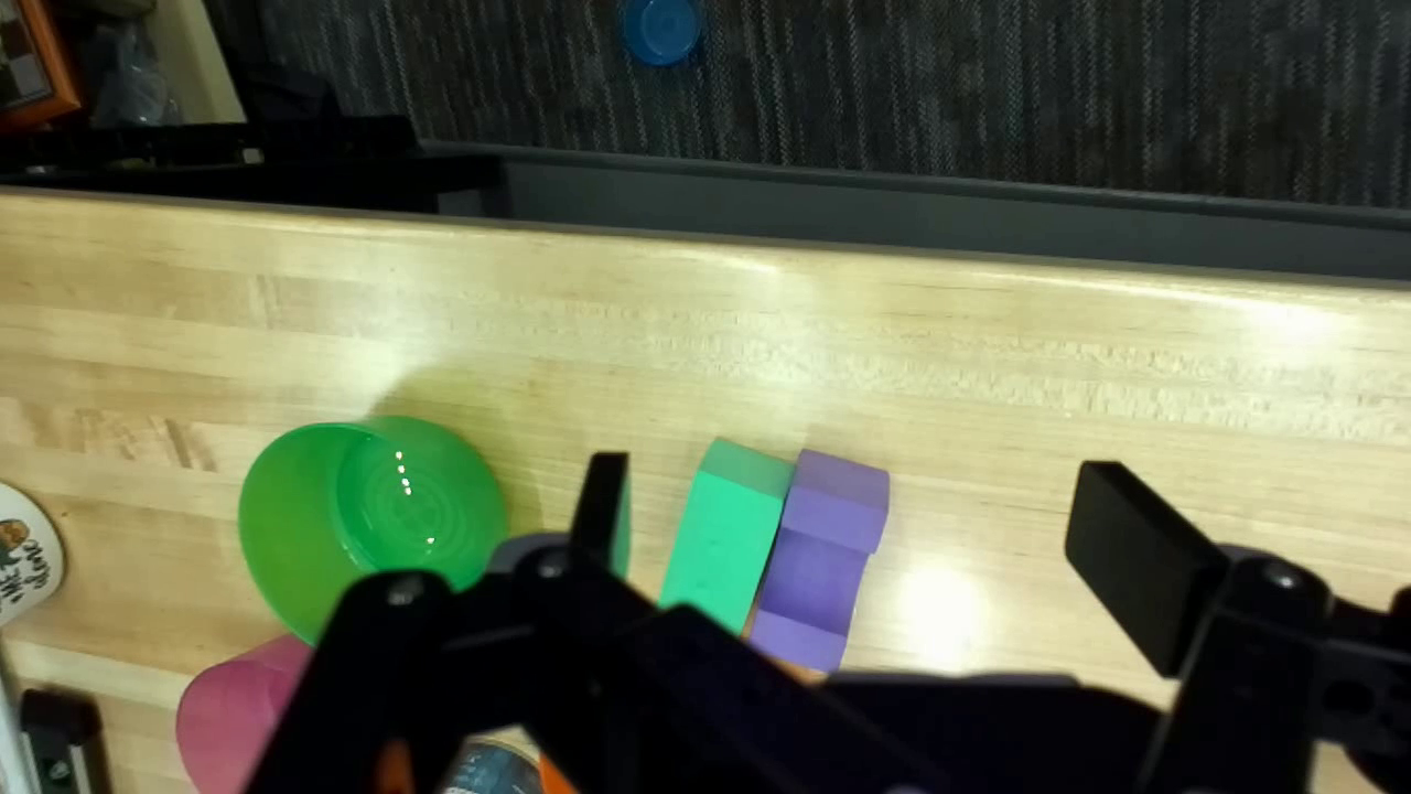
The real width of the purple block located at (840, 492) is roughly 3.7 centimetres.
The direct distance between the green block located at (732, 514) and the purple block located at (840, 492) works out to 4.2 centimetres.
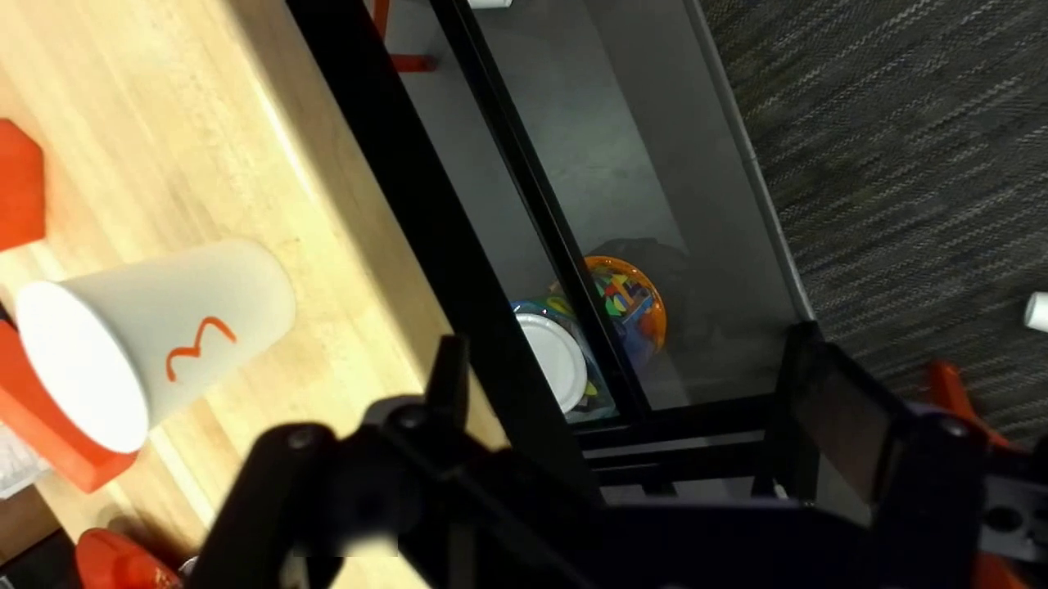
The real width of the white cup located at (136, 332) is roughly 6.6 centimetres.
